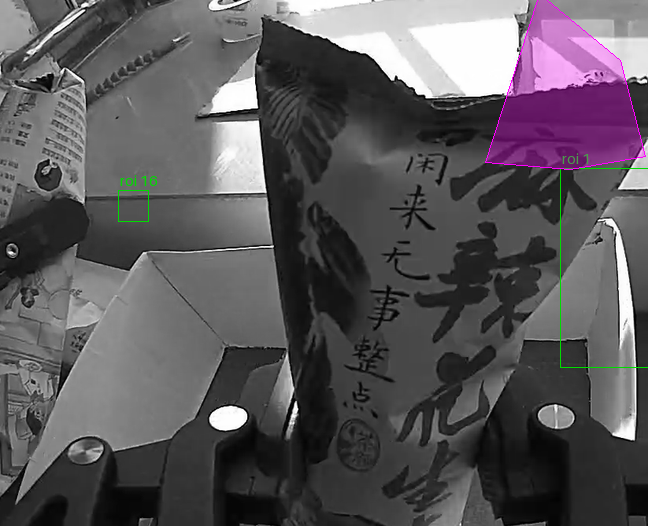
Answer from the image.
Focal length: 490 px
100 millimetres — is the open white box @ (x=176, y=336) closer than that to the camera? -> no
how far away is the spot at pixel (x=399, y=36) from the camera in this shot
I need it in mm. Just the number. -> 390
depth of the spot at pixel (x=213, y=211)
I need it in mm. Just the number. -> 351
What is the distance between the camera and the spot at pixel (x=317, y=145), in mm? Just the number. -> 67
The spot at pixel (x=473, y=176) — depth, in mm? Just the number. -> 59
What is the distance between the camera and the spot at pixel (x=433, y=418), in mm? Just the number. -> 76
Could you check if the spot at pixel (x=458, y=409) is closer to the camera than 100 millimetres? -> yes
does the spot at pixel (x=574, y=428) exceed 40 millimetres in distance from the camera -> yes
